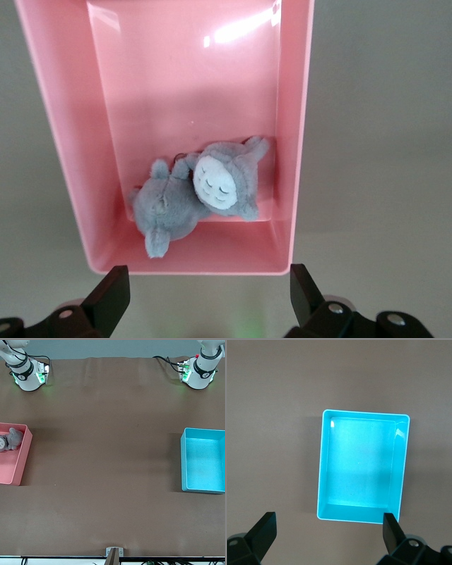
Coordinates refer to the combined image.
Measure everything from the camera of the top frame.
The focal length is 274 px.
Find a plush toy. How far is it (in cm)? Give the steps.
Location: (201, 196)
Endpoints: (218, 213), (229, 142)
Size in the image = sqrt((229 - 218)^2 + (213 - 142)^2) = 72 px
Actual size: about 8.7 cm
Distance = focal length * actual size / size in the image = 274 * 8.7 / 72 = 33.1 cm
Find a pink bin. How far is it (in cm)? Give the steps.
Location: (294, 127)
Endpoints: (54, 137), (302, 137)
Size in the image = 302 - 54 = 248 px
Actual size: about 24.3 cm
Distance = focal length * actual size / size in the image = 274 * 24.3 / 248 = 26.8 cm
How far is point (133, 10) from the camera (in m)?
0.304
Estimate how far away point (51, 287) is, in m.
0.474
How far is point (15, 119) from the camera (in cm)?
35.7
